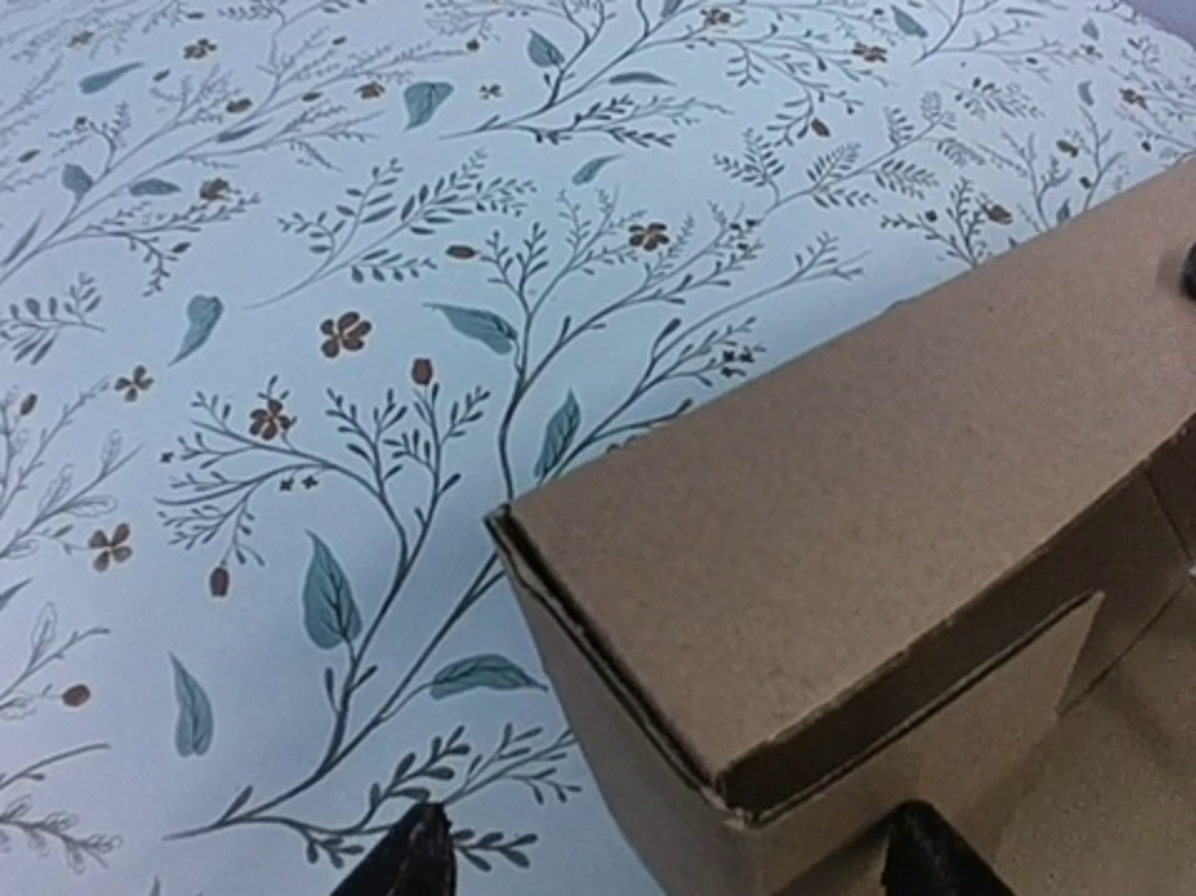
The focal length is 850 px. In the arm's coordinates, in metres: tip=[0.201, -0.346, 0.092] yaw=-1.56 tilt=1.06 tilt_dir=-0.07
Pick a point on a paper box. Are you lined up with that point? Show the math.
Paper box: at (877, 500)
Going straight down, the gripper lands at: (672, 851)
Gap right in the picture ≈ 0.019 m
Gap up in the picture ≈ 0.036 m
Picture right, in the arm's axes = (cos(yaw), sin(yaw)) = (cos(-1.56), sin(-1.56)) = (0.011, -1.000)
Picture up, in the arm's axes = (-sin(yaw), cos(yaw)) = (1.000, 0.011)
Move = gap right × picture right + gap up × picture up = 0.019 × (0.011, -1.000) + 0.036 × (1.000, 0.011) = (0.036, -0.019) m
Goal = tip + move = (0.201, -0.346) + (0.036, -0.019) = (0.237, -0.365) m
Distance to move = √(0.036² + (-0.019)²) = 0.041 m
Lined up (within 0.02 m)? 0.041 ≥ 0.02, so no
